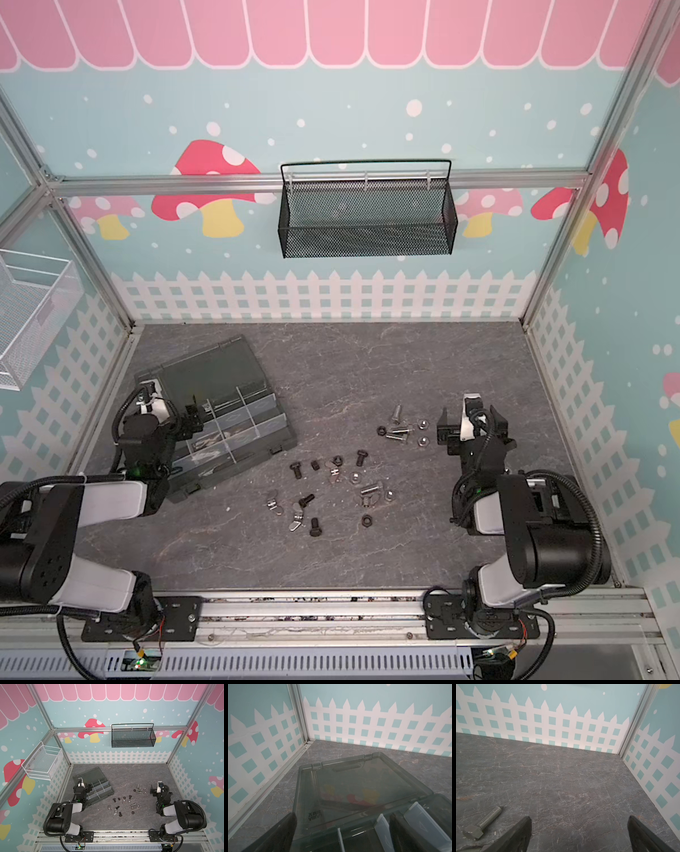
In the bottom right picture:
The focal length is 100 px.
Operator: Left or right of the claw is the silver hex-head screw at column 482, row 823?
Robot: Left
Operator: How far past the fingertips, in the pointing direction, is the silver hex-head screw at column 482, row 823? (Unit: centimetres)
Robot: About 5.1 centimeters
